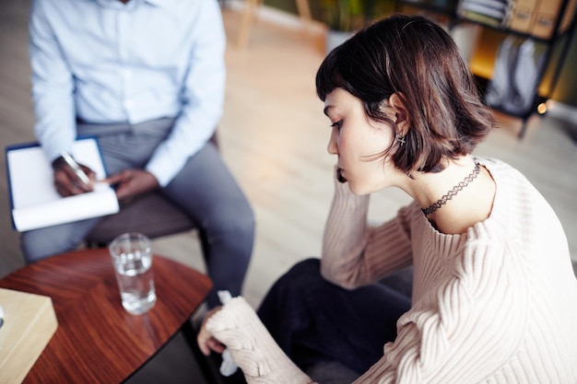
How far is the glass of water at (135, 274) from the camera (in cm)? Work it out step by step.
Endpoints: (124, 233), (144, 313)
Actual size ≈ 18.3 cm
Apparent size = √((144 - 124)² + (313 - 233)²) = 82 px
Focal length ≈ 520 px
Distance from the camera = focal length · actual size / apparent size = 520 · 18.3 / 82 = 116.0 cm
